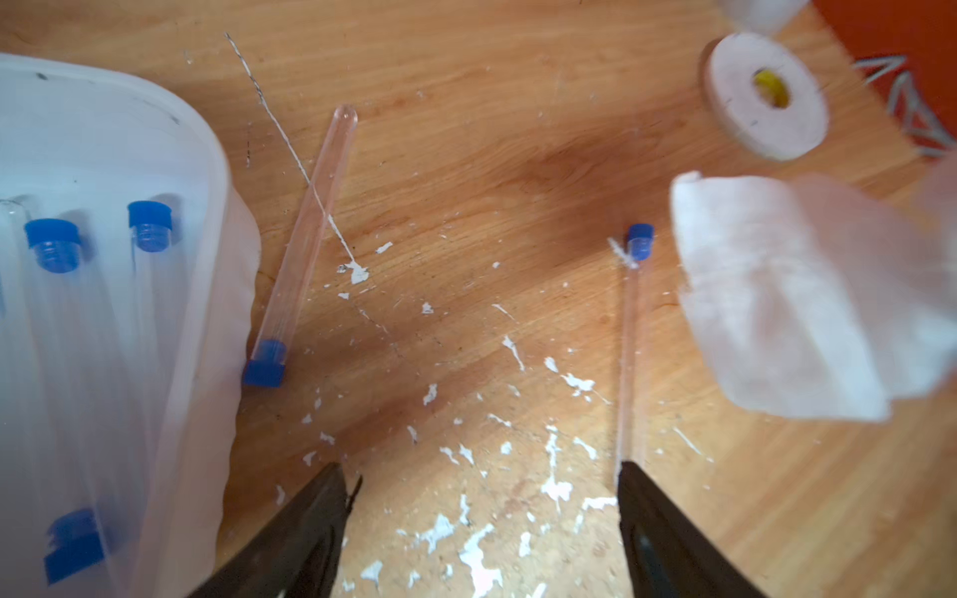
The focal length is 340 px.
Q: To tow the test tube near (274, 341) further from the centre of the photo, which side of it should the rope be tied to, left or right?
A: Left.
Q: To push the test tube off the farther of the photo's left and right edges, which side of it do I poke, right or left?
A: Left.
